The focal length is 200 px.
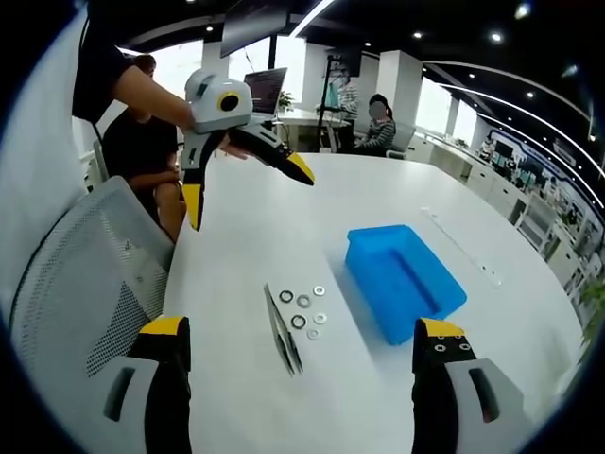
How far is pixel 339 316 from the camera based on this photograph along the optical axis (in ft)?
0.747

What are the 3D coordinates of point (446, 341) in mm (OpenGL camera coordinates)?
(70, -54, -68)

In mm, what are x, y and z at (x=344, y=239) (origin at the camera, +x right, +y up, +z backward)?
(72, -15, -347)

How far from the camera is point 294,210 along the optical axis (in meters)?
0.408

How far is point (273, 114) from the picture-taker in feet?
2.361

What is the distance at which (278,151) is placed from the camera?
0.245 m

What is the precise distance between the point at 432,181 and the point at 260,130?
764 mm

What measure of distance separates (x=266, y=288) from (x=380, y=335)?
0.159 metres

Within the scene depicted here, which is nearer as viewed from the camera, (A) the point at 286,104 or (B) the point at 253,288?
(B) the point at 253,288

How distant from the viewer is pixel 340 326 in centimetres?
21.6

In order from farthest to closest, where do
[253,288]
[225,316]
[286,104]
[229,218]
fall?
[286,104], [229,218], [253,288], [225,316]

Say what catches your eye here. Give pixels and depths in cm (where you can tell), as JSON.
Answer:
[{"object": "washers", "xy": [302, 300], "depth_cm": 24.4}, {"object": "grey mesh chair", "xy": [77, 274]}]

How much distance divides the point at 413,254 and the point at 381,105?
204.7cm

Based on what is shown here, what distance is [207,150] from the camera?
210 mm

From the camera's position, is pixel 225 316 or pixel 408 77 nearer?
pixel 225 316

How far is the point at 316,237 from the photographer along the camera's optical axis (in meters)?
0.345

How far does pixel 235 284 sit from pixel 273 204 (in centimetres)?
21.2

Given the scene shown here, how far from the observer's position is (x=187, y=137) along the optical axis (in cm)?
20.2
